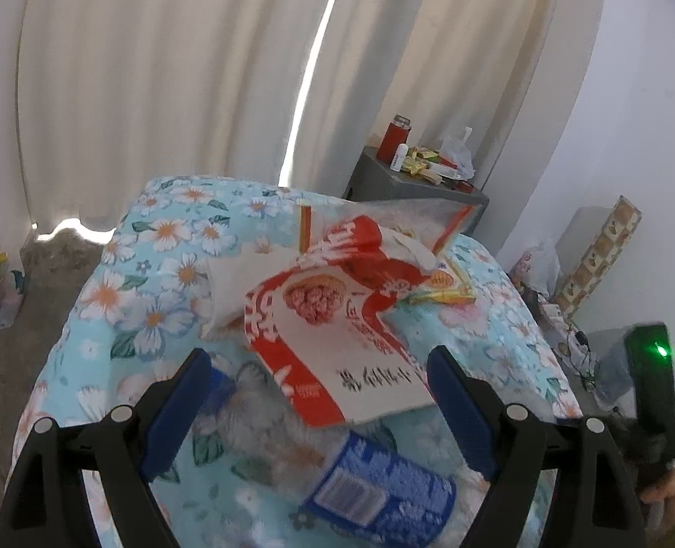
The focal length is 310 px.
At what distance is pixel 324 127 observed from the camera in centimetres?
106.6

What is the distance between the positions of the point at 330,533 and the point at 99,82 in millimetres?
1305

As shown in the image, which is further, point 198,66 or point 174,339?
point 198,66

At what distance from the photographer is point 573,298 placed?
1.27 metres

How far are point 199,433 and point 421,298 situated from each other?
279 millimetres

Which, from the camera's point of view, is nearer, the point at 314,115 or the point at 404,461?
the point at 404,461

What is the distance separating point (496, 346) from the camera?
1.148 ft

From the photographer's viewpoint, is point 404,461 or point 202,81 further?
point 202,81

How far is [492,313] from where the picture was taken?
0.40m

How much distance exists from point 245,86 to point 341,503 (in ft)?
3.63

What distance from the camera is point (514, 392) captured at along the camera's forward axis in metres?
0.29

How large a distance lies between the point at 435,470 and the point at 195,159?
1178 mm

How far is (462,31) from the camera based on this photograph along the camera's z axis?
958 millimetres

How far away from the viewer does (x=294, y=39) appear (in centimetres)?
78.1

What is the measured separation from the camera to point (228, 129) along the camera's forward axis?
3.241 ft

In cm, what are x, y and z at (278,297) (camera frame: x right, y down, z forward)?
(-4.7, 1.9, 24.0)

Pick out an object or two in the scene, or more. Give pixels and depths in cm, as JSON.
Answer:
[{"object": "bottle", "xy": [369, 492], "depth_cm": 13.6}]

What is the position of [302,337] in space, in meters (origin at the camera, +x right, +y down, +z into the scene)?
(-0.026, 0.048, 0.228)
